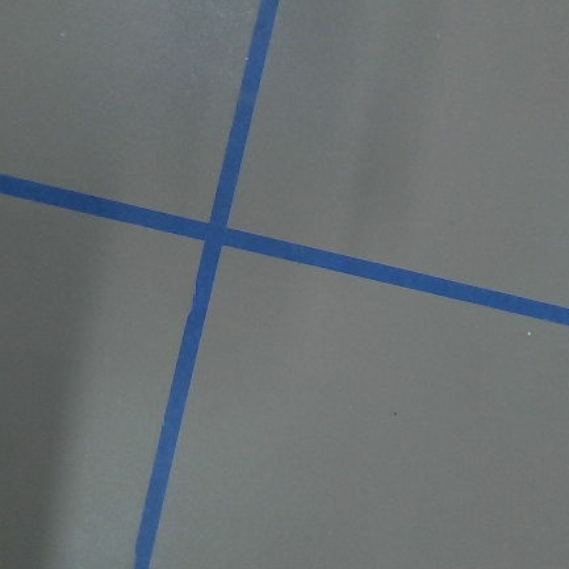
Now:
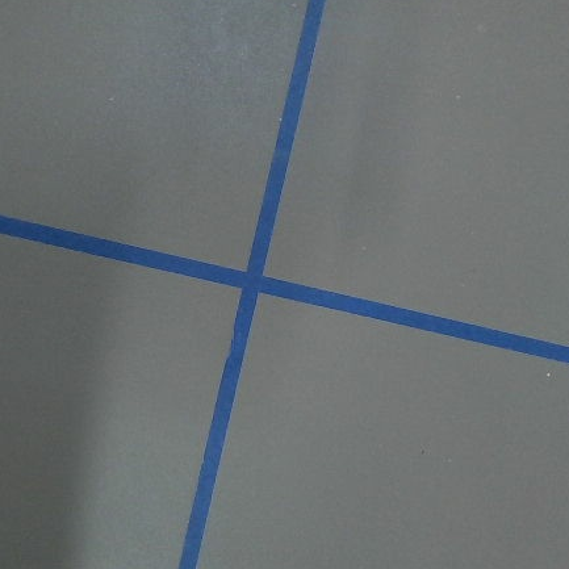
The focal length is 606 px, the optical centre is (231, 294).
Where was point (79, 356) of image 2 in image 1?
[31, 312]
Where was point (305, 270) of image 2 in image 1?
[272, 221]
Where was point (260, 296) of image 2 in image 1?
[224, 249]
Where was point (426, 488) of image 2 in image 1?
[399, 451]
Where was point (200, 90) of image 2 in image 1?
[159, 25]
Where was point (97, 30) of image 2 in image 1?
out of view
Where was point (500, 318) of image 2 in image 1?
[478, 274]
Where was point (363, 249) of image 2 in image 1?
[334, 199]
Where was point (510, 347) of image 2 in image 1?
[489, 304]
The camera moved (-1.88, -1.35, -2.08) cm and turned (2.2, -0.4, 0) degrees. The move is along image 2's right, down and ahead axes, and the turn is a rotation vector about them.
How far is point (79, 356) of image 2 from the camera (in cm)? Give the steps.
Same point in image 1: (31, 312)
Lens distortion: small
Corrected for the turn = (31, 312) rotated by (-2.2, 0.4, 0) degrees = (35, 335)
Parallax in x = 35 - 79 = -44 px
Pixels from centre = 35 - 231 = -196 px
Depth = (focal length × move right - pixels from centre × move ahead) / parallax = (606 × (-1.88) - (-196) × (-2.08)) / (-44) = (-1139.28 - 407.68) / (-44) = -1546.96 / (-44) = 35.2 cm
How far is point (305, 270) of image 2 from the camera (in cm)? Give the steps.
Same point in image 1: (272, 221)
Lens distortion: small
Corrected for the turn = (272, 221) rotated by (-2.2, 0.4, 0) degrees = (276, 244)
Parallax in x = 276 - 305 = -29 px
Pixels from centre = 276 - 231 = 45 px
Depth = (focal length × move right - pixels from centre × move ahead) / parallax = (606 × (-1.88) - 45 × (-2.08)) / (-29) = (-1139.28 - (-93.6)) / (-29) = -1045.68 / (-29) = 36.1 cm
